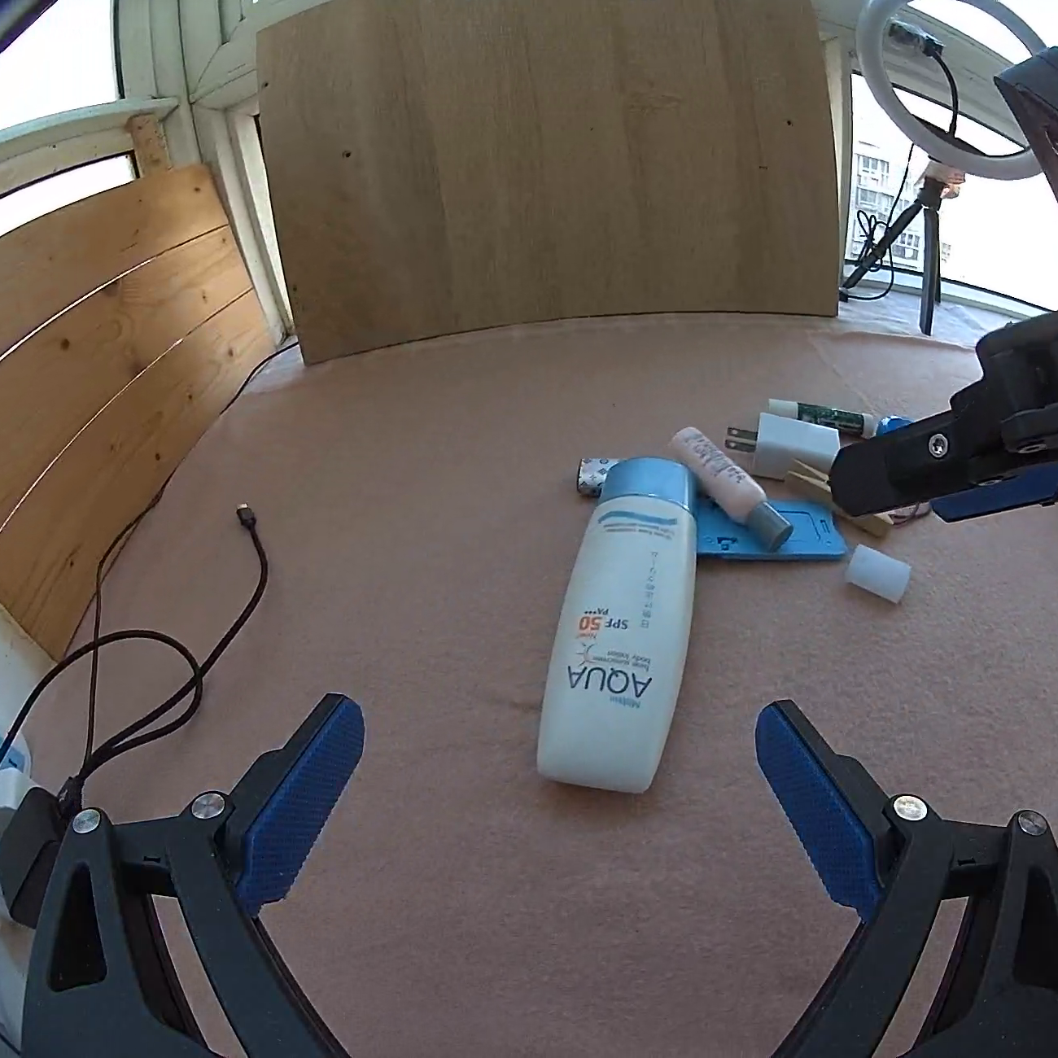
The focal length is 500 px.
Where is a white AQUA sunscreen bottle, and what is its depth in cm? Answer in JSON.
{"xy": [627, 611], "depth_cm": 17.0}
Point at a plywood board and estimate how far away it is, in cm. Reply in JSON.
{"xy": [483, 163], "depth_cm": 34.1}
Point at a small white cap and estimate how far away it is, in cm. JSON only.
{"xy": [872, 570], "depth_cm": 18.9}
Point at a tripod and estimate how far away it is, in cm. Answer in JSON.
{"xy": [934, 277], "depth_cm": 37.3}
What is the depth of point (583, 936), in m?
0.119
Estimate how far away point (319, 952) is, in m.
0.113
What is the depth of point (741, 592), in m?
0.203
